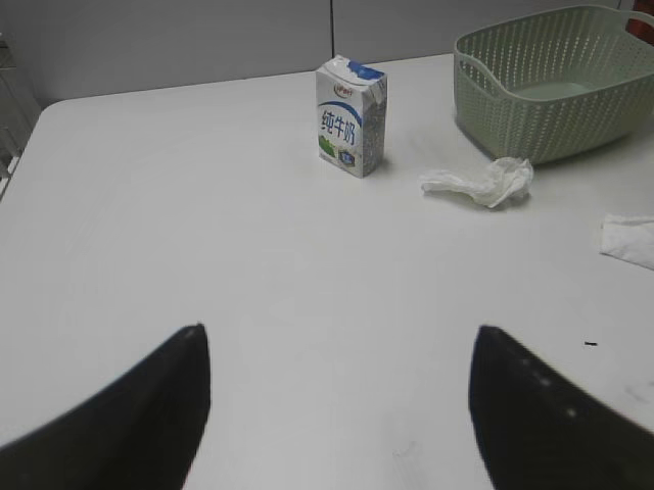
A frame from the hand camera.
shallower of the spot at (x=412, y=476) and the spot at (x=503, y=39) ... the spot at (x=412, y=476)
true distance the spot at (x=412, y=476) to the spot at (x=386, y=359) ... 0.083 m
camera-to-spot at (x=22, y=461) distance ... 0.066 m
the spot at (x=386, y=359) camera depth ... 0.380 m
